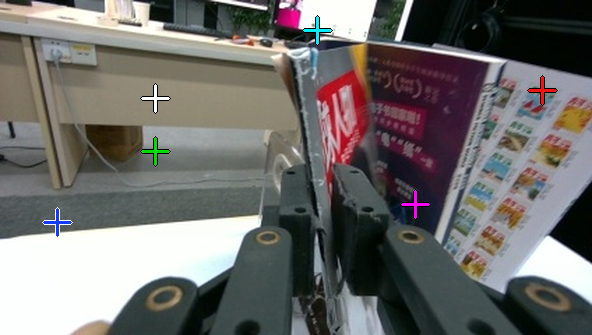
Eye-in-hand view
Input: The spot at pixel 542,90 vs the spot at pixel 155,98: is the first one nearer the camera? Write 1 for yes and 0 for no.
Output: 1
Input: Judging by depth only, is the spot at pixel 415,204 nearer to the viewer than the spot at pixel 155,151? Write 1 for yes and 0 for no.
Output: 1
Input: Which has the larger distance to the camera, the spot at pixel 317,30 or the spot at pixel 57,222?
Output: spot at pixel 317,30
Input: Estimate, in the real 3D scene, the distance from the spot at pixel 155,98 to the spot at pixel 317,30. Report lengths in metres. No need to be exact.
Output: 1.1
